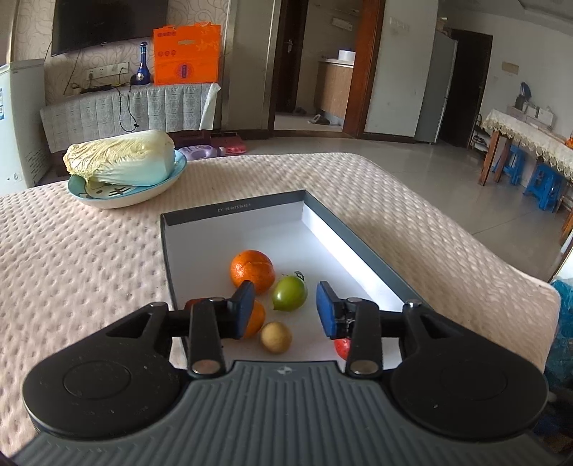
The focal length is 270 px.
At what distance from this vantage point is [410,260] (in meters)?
0.298

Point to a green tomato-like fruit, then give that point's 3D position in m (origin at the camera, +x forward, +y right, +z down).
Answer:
(289, 293), at (0.208, 0.003, 0.054)

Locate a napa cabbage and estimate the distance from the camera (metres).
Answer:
(121, 165), 0.323 metres

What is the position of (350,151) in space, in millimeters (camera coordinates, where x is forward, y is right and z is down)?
(2261, 570, -653)

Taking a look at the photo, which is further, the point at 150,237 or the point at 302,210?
the point at 302,210

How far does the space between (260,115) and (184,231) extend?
2.005 metres

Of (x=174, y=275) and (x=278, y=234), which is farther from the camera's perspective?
(x=278, y=234)

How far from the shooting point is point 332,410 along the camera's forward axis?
0.153ft

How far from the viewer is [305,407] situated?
0.048 metres

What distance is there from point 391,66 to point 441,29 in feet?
3.302

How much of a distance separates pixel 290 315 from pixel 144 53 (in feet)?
6.313

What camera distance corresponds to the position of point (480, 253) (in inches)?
12.48

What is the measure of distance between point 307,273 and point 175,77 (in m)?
1.583

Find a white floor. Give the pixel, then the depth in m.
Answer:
(206, 263), 0.254 m

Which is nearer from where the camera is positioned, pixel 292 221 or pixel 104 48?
pixel 292 221

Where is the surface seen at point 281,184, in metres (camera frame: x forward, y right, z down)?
(0.428, -0.007, -0.066)

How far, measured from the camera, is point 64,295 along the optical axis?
19.1 cm

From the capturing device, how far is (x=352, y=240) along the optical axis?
25.4cm

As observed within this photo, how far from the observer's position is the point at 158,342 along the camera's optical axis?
2.82 inches

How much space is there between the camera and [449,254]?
1.024 feet

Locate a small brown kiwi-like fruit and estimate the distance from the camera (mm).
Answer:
(275, 337), 179 mm
